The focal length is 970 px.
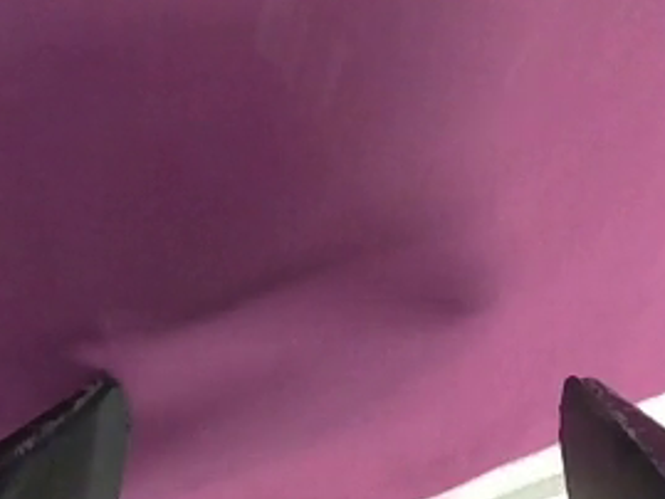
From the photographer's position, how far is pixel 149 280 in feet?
0.439

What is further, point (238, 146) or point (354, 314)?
point (354, 314)

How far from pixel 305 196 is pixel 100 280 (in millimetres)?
30

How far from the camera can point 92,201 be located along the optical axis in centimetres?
12.0

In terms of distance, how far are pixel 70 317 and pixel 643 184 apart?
0.093 metres

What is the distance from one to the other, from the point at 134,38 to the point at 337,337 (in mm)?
69

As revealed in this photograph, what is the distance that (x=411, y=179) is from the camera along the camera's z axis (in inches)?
5.44

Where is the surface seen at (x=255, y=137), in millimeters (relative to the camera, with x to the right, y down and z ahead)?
(-9, -14, 122)

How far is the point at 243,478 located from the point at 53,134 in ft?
0.298

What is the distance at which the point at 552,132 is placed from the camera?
141 millimetres

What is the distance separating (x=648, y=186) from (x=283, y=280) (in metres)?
0.064

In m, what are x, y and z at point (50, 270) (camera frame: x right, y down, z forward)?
(-0.036, 0.003, 0.126)

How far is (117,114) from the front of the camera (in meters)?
0.112

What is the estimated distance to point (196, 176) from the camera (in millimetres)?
123

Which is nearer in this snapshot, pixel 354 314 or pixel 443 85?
pixel 443 85

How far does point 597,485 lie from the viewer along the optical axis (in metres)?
0.121

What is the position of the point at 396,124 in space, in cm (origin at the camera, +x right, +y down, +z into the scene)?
(0.9, -1.7, 12.9)

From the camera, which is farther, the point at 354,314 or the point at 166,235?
the point at 354,314

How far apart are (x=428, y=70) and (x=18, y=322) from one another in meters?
0.064

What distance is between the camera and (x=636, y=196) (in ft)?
0.523

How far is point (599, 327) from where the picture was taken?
18.7 centimetres
